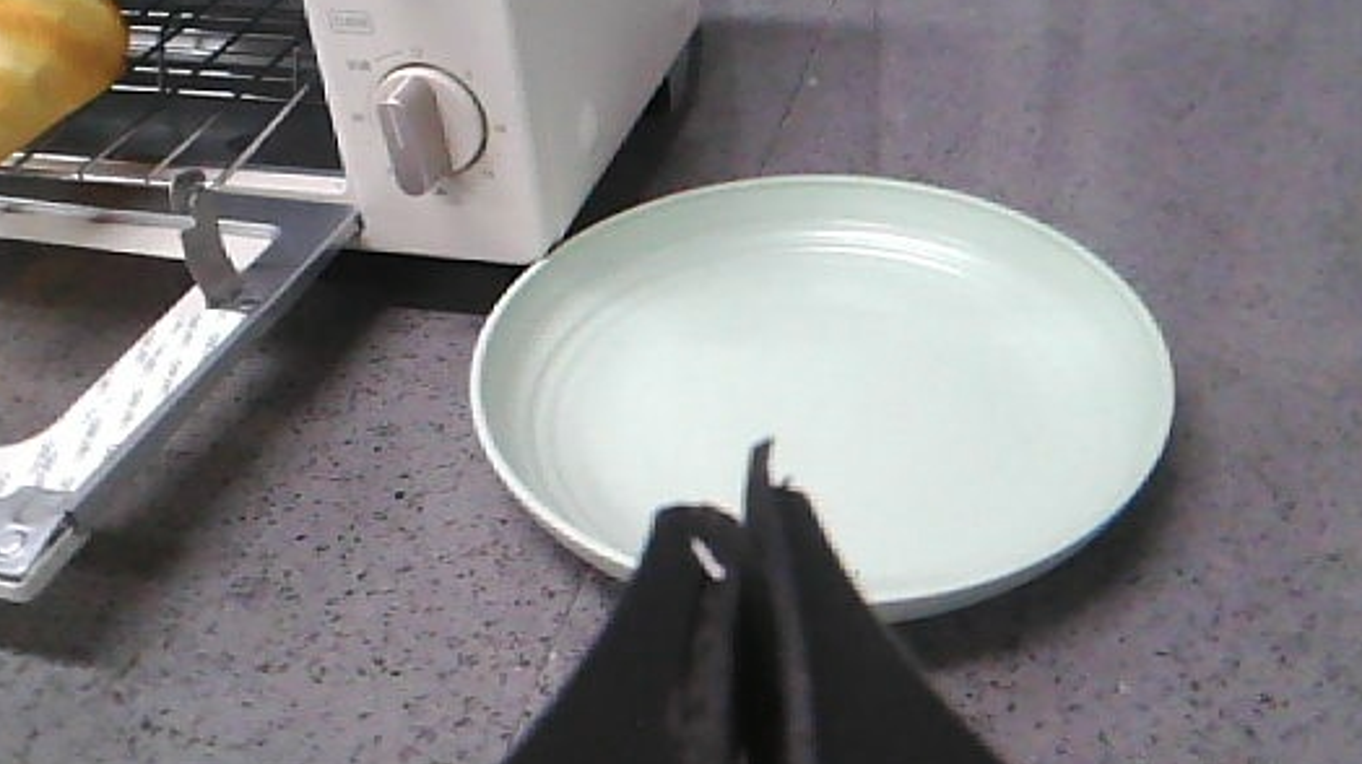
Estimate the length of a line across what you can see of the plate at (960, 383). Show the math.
Real size ≈ 19.0 cm
Opposite edges: (482, 334), (1162, 442)
Size in the image = √((1162 − 482)² + (442 − 334)²) = 689 px
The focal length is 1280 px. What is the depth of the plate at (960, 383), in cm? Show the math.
Distance from the camera = focal length × real size ÷ size in the image = 1280 × 19.0 ÷ 689 = 35.3 cm
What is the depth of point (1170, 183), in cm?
48.9
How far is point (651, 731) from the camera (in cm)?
7.7
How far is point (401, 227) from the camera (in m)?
0.411
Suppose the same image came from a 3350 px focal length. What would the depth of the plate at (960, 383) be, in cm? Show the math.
Distance from the camera = focal length × real size ÷ size in the image = 3350 × 19.0 ÷ 689 = 92.4 cm
